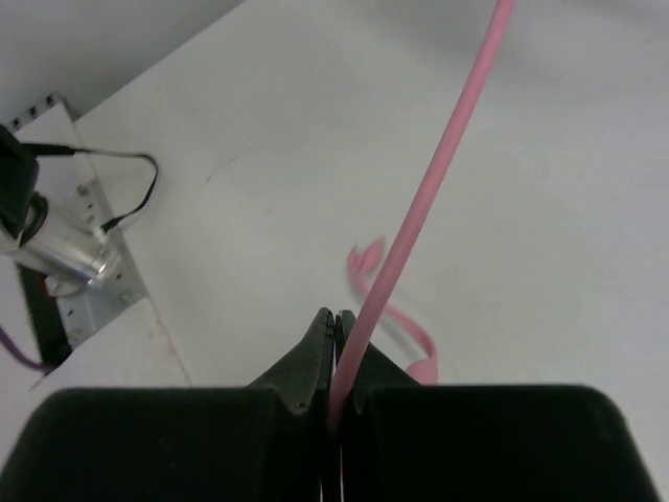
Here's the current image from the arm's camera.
- distance camera pixel column 531, row 254
A rough figure will do.
- 329 mm
- Is pixel column 463, row 65 nearer the camera than pixel column 372, row 238 is? True or false?
- false
- distance camera pixel column 629, row 409
A rough figure will do.
- 267 mm
- I'd like the distance from the camera to pixel column 230, row 441. A rough figure will do.
- 31 mm
